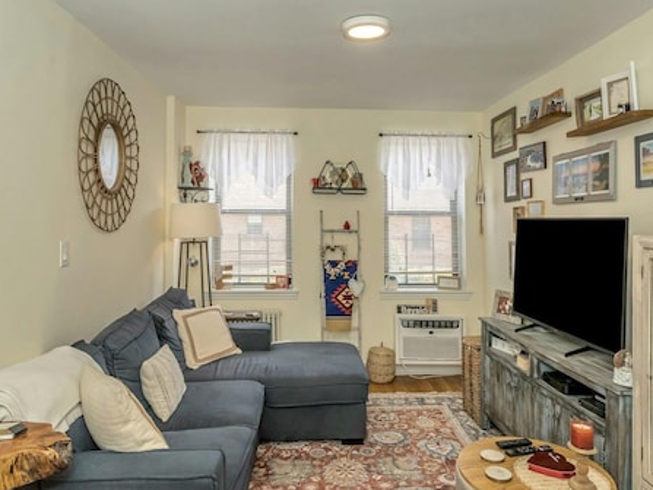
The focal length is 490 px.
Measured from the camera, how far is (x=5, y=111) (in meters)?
2.19

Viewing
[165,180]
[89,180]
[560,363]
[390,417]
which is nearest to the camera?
[560,363]

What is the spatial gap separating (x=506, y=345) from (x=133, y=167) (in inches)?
114

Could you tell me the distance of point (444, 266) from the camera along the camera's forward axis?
4820 millimetres

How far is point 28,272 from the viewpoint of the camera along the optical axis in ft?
7.78

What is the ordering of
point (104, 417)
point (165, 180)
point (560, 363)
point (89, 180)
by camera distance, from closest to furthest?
point (104, 417)
point (560, 363)
point (89, 180)
point (165, 180)

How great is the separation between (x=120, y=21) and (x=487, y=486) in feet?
9.52

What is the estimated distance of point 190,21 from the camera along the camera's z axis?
8.81ft

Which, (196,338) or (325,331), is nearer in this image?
(196,338)

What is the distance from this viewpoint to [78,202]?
2.84 m

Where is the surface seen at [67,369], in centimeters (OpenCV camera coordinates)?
(-107, 52, 215)

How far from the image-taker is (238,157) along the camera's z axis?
4.69m

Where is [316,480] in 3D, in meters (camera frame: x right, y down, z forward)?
(-0.05, 1.31, 2.74)

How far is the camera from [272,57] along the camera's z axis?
322 centimetres

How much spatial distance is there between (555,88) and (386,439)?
8.82 ft

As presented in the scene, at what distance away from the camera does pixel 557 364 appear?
7.97 ft

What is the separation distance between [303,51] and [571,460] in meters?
2.67

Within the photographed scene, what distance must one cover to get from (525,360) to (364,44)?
6.98 ft

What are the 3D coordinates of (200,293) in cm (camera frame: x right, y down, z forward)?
(-115, 45, 467)

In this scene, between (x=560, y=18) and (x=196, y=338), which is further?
(x=196, y=338)

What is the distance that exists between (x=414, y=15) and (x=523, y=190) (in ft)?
6.11

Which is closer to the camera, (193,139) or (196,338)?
(196,338)

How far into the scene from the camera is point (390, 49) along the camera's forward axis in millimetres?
2993
